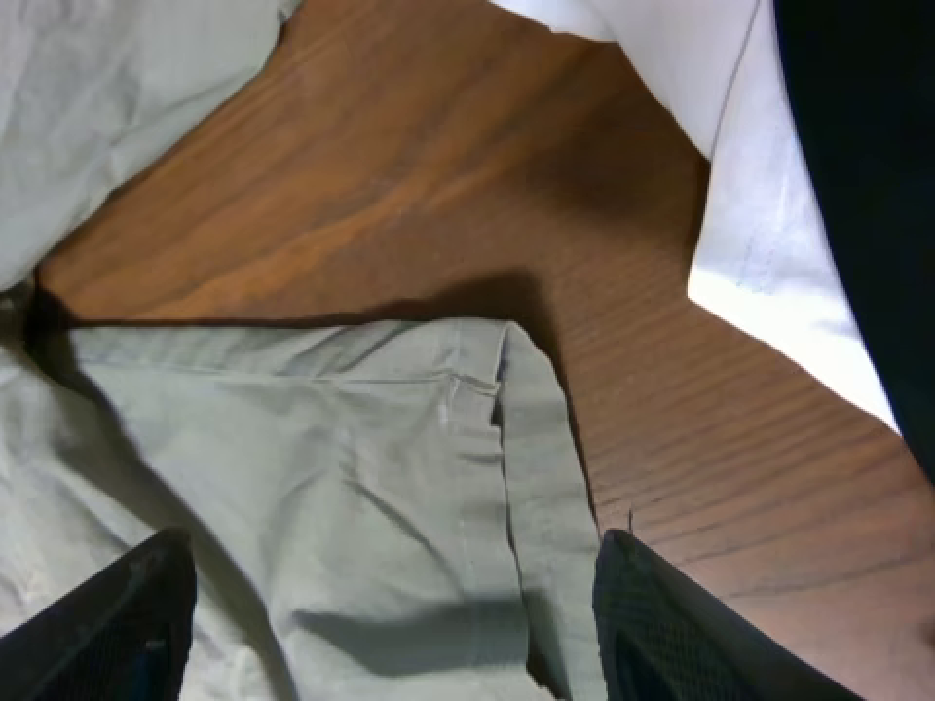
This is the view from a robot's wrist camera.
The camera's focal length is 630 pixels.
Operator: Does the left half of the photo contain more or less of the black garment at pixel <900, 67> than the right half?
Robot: less
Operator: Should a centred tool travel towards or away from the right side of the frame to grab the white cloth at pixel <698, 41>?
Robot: towards
